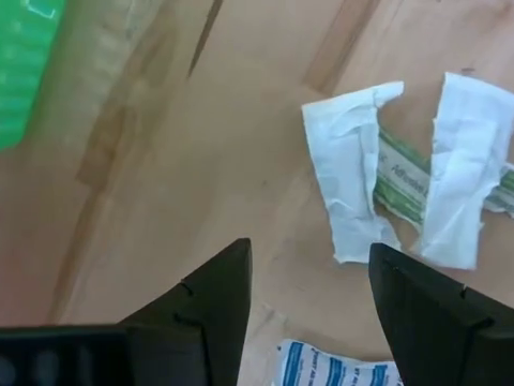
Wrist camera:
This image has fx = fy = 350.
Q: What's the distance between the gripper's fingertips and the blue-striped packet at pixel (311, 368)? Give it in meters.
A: approximately 0.046 meters
